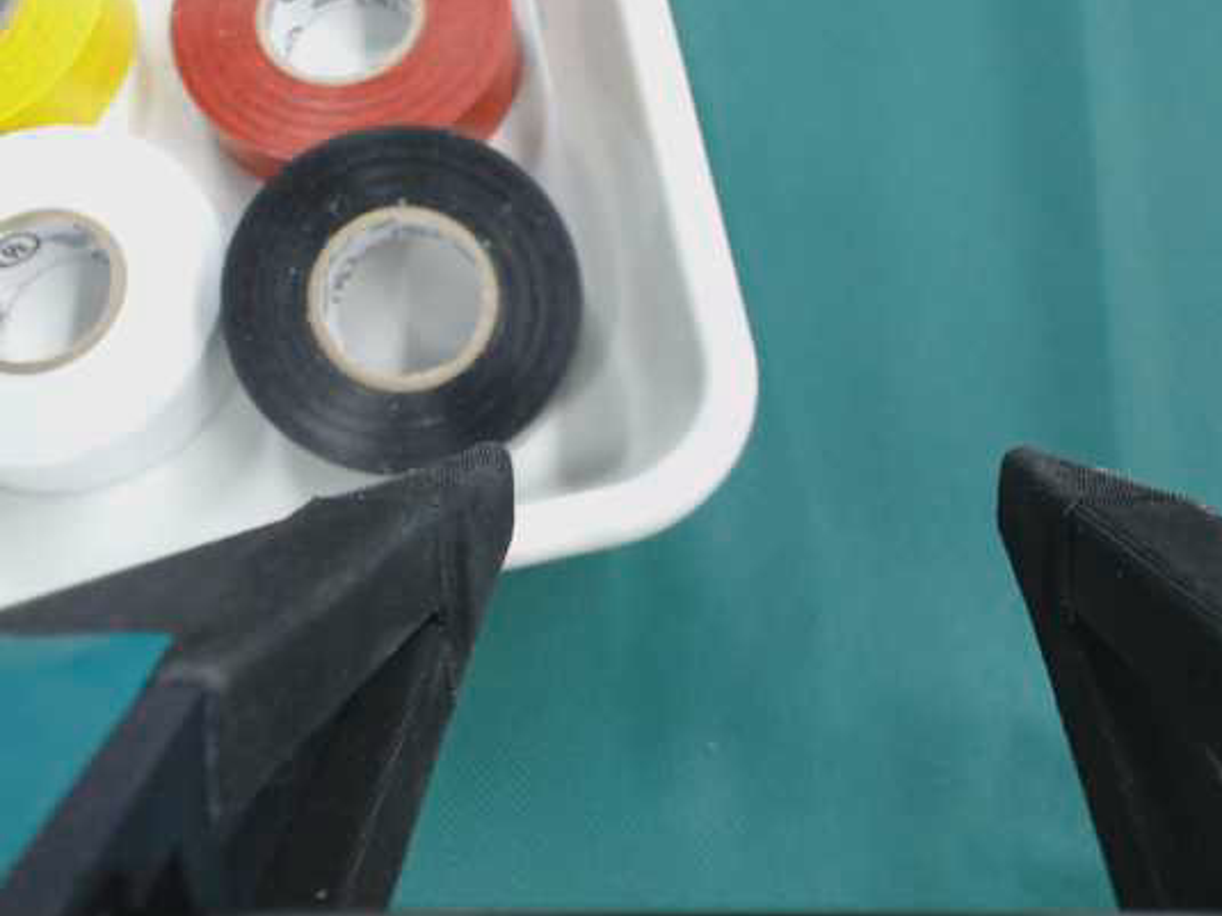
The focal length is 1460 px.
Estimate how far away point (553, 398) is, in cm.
30.8
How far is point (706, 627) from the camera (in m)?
0.29
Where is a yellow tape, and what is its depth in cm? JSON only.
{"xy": [69, 21], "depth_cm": 31.5}
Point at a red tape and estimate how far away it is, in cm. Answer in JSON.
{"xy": [453, 78], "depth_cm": 31.2}
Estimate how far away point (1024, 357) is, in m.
0.31
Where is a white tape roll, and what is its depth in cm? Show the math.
Position in the image: (115, 364)
Edge pixels: (116, 135), (116, 480)
Apparent size = 480 - 135 = 345 px
True size: about 7.3 cm
Depth = focal length * true size / apparent size = 1460 * 7.3 / 345 = 30.9 cm
